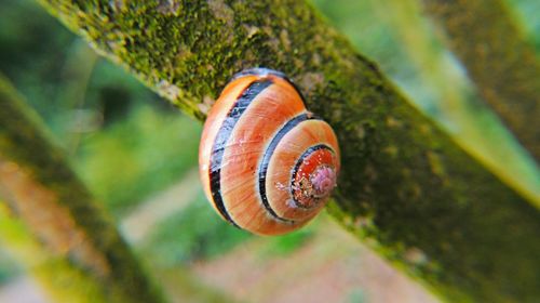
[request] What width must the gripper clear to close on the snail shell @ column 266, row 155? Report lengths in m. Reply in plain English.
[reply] The snail shell @ column 266, row 155 measures 0.021 metres across.
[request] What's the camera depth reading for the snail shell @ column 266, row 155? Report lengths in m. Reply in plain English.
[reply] The snail shell @ column 266, row 155 appears at a camera distance of 0.107 metres.
